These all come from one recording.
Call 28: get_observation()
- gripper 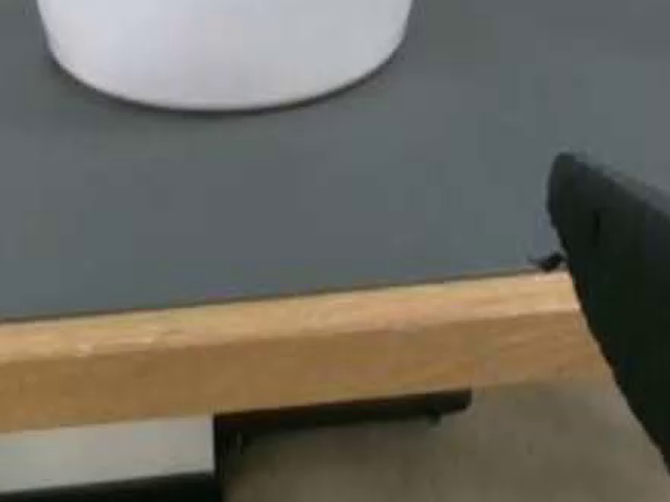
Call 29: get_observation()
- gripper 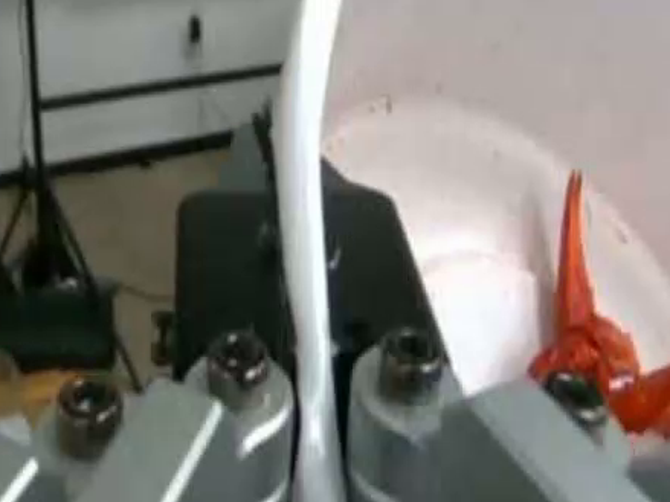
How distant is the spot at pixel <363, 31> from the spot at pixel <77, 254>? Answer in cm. 210.8
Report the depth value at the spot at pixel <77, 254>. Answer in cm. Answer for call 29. 216.0
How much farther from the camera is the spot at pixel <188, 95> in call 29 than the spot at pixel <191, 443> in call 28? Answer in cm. 190.0
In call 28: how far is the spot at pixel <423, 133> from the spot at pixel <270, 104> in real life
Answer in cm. 6.5
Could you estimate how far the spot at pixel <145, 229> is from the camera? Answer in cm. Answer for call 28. 26.1
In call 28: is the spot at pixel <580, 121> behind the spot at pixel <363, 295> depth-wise yes
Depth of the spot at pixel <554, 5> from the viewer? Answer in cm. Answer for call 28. 43.5
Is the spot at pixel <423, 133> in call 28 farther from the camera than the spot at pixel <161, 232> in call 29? no
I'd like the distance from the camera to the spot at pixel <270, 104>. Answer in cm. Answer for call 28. 32.5
